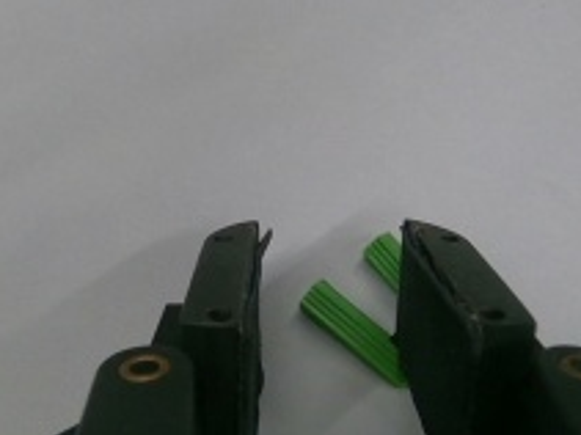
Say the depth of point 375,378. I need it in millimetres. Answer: 112 millimetres
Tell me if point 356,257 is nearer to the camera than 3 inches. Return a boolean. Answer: false
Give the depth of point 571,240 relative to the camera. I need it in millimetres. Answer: 128 millimetres
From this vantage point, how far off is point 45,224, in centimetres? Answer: 11.8 centimetres
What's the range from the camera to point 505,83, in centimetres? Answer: 14.4 centimetres
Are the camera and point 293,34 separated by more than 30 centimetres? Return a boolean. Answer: false
